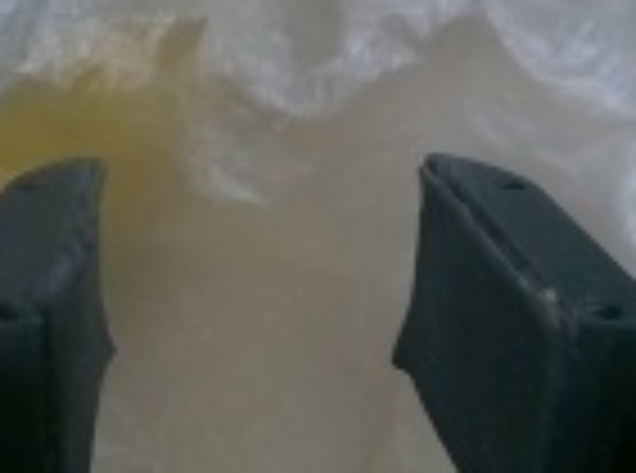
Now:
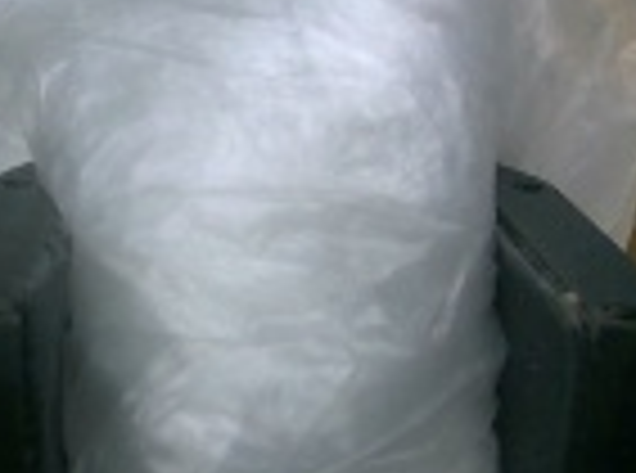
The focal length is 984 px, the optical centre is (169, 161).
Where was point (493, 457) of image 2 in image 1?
moved
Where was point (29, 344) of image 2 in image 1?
on the gripper
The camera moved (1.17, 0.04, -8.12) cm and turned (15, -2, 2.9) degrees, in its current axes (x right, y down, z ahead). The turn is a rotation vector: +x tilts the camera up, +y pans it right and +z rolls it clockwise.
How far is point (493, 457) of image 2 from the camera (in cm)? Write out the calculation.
Match in image 1: it moved, so can't triangulate
Depth by eye ≈ 8.8 cm
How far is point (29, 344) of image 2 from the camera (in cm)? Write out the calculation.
Match in image 1: it moves with the camera, so can't triangulate
Depth by eye ≈ 7.6 cm
